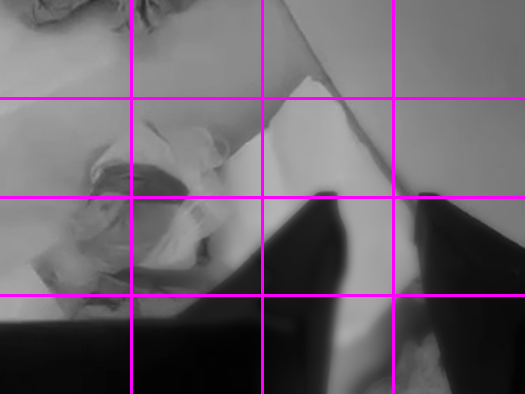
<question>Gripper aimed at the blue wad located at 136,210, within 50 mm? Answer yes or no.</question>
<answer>No.</answer>
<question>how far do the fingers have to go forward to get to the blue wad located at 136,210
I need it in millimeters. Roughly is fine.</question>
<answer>About 27 mm.</answer>
